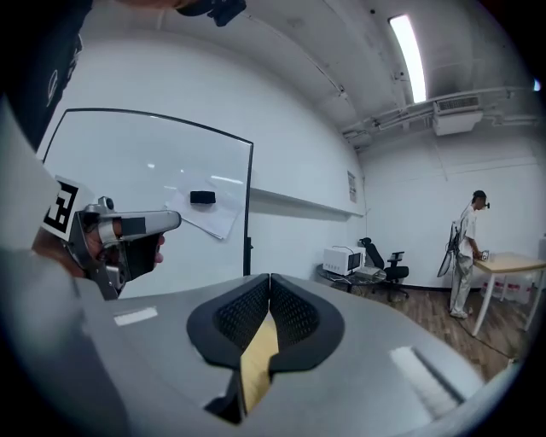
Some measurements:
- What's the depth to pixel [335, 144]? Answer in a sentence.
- Relative to the camera, pixel [335, 144] sits at a depth of 194 cm.
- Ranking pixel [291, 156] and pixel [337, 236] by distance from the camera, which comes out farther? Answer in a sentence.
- From the camera's viewpoint, the farther of pixel [291, 156] and pixel [337, 236] is pixel [337, 236].
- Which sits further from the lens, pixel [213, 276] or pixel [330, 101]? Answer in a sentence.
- For pixel [330, 101] versus pixel [213, 276], the deeper object is pixel [330, 101].
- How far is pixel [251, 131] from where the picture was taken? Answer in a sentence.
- In camera coordinates, pixel [251, 131] has a depth of 95 cm.
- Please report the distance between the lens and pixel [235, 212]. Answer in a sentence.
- The camera is separated from pixel [235, 212] by 65 cm.
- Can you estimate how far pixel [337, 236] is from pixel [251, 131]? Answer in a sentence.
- Measured point to point, pixel [251, 131] and pixel [337, 236] are 186 cm apart.
